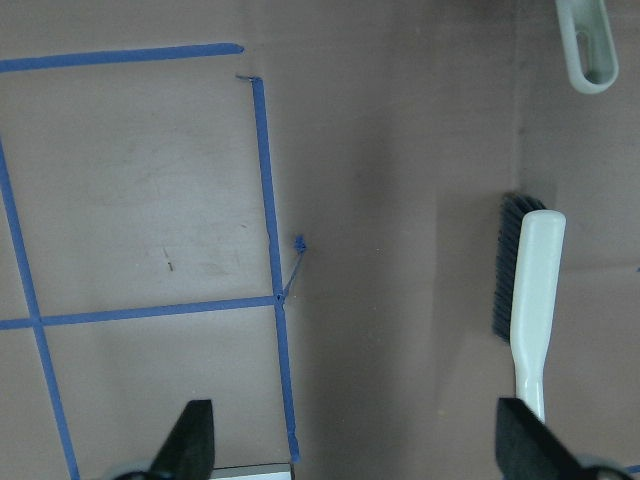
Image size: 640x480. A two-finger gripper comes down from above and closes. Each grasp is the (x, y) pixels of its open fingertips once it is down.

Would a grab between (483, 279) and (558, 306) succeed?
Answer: Yes

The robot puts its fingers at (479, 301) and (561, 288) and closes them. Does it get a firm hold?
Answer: Yes

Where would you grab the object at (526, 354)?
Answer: [[483, 305], [557, 300]]

